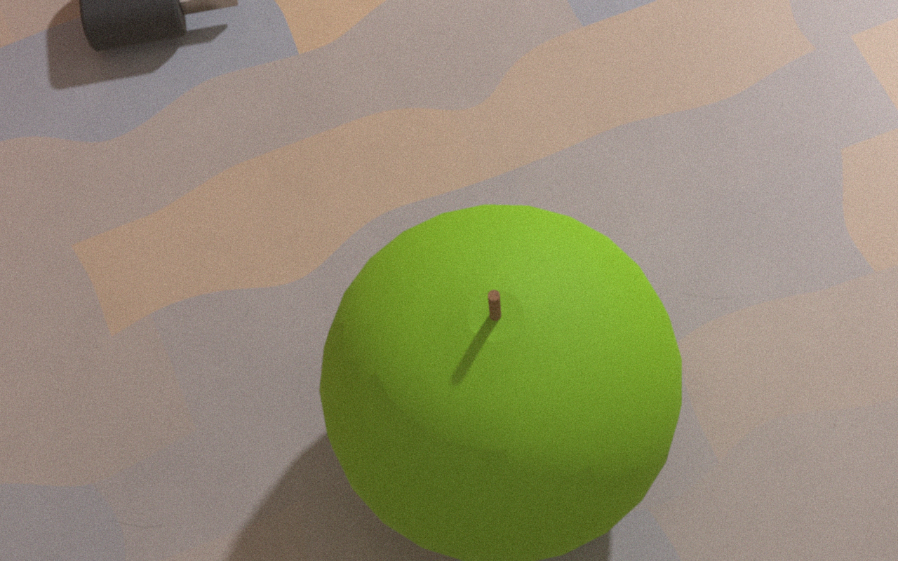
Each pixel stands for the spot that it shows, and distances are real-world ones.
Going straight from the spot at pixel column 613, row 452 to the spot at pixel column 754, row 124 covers 0.140 meters.
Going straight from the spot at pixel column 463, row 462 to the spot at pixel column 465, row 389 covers 0.015 meters.
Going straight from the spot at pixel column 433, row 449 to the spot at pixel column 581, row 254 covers 0.054 meters.
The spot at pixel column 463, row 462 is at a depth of 0.319 meters.
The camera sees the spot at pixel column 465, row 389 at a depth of 0.317 meters.
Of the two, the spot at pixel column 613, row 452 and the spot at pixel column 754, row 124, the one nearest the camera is the spot at pixel column 613, row 452.
